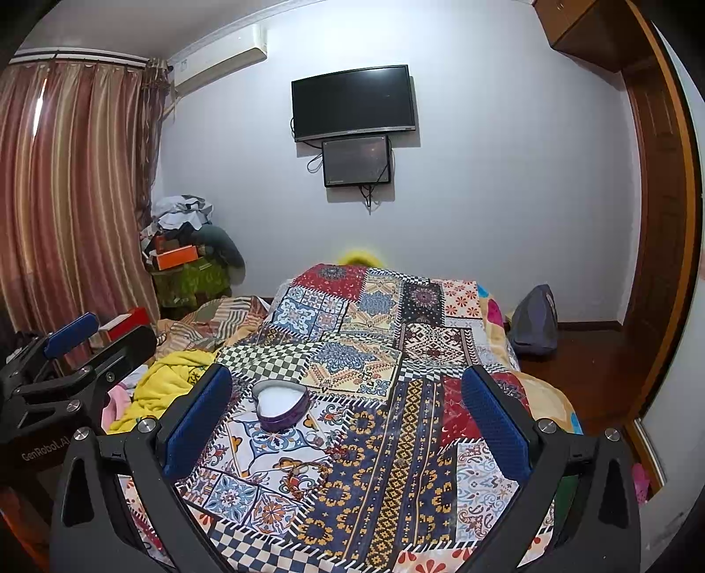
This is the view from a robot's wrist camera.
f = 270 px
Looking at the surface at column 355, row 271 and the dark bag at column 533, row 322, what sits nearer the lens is the surface at column 355, row 271.
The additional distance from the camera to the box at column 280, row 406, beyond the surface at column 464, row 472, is 16.9 cm.
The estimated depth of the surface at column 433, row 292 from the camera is 89.7 cm.
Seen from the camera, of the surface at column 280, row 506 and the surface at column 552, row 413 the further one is the surface at column 552, row 413.
